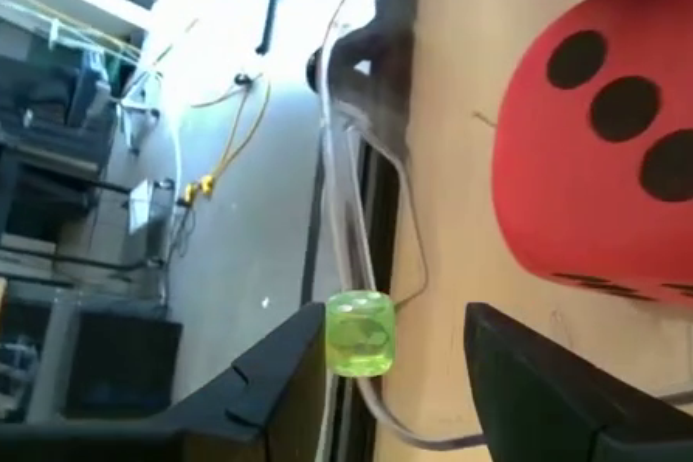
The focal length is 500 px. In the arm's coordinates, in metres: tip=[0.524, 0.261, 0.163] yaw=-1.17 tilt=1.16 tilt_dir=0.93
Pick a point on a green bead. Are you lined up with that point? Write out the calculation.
Green bead: pixel (360, 334)
Spot straight below the gripper: (390, 324)
Offset right in the picture: about -0.002 m
Offset up in the picture: about -0.002 m
Picture right, in the arm's axes = (cos(yaw), sin(yaw)) = (cos(-1.17), sin(-1.17)) = (0.390, -0.921)
Picture up, in the arm's axes = (-sin(yaw), cos(yaw)) = (0.921, 0.390)
Move = offset right * picture right + offset up * picture up = -0.002 * (0.390, -0.921) + (-0.002) * (0.921, 0.390) = (-0.003, 0.001) m
New position = tip + move = (0.524, 0.261) + (-0.003, 0.001) = (0.521, 0.262) m
Distance to move = sqrt((-0.003)^2 + 0.001^2) = 0.003 m
Lined up (within 0.02 m)? 0.003 < 0.02, so yes
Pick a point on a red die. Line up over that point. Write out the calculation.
Red die: pixel (689, 155)
Spot straight below the gripper: (390, 324)
Offset right in the picture: about 0.058 m
Offset up in the picture: about 0.033 m
Picture right, in the arm's axes = (cos(yaw), sin(yaw)) = (cos(-1.17), sin(-1.17)) = (0.390, -0.921)
Picture up, in the arm's axes = (-sin(yaw), cos(yaw)) = (0.921, 0.390)
Move = offset right * picture right + offset up * picture up = 0.058 * (0.390, -0.921) + 0.033 * (0.921, 0.390) = (0.053, -0.041) m
New position = tip + move = (0.524, 0.261) + (0.053, -0.041) = (0.577, 0.220) m
Distance to move = sqrt(0.053^2 + (-0.041)^2) = 0.067 m
Lined up before the move (within 0.02 m)? 0.067 >= 0.02, so no
